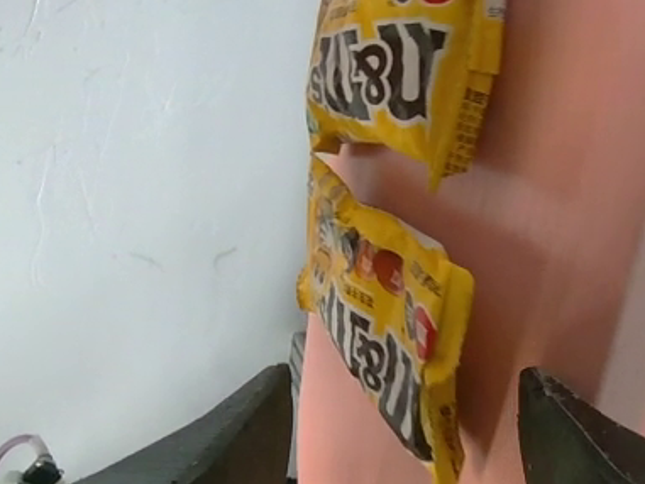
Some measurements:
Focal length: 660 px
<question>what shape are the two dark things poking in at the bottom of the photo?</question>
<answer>they're tapered, getting narrower towards their tips.</answer>
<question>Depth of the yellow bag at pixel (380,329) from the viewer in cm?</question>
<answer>17.5 cm.</answer>
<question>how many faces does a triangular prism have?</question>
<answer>a triangular prism has five faces.</answer>
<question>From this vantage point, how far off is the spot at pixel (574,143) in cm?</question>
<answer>13.4 cm.</answer>
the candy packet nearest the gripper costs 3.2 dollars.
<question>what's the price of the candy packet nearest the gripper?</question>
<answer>3.2 dollars</answer>
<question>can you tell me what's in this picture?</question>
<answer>two yellow m&m's packets are lying on a pinkish-orange surface next to a pale, scuffed area, with two dark gripper fingers reaching in from the bottom.</answer>
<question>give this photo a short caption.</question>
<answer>a gripper reaches towards a pair of m&m's packets.</answer>
